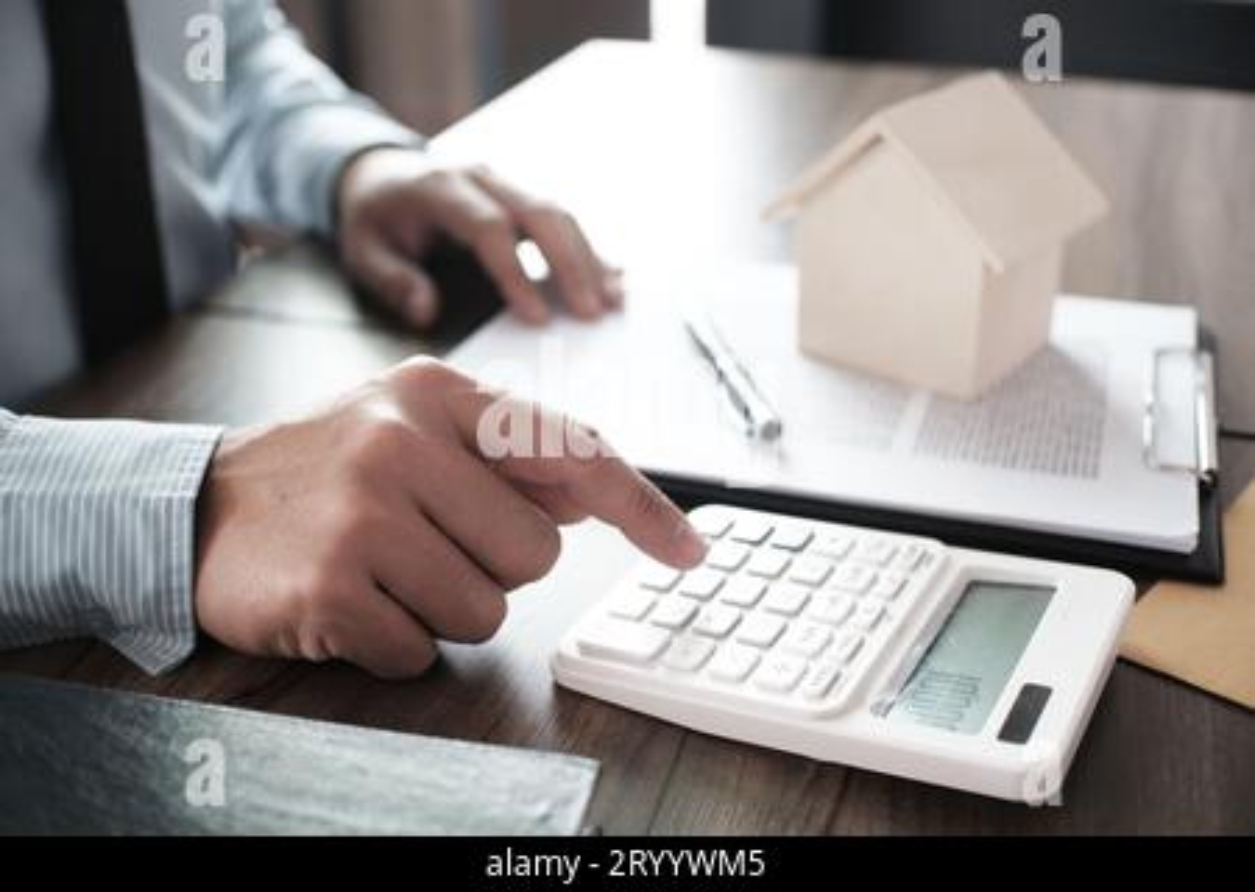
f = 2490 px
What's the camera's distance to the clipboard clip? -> 0.874m
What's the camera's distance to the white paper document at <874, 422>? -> 0.874m
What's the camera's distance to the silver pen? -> 0.896m
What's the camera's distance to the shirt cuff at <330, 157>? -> 1.136m
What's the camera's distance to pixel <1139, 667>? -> 0.749m
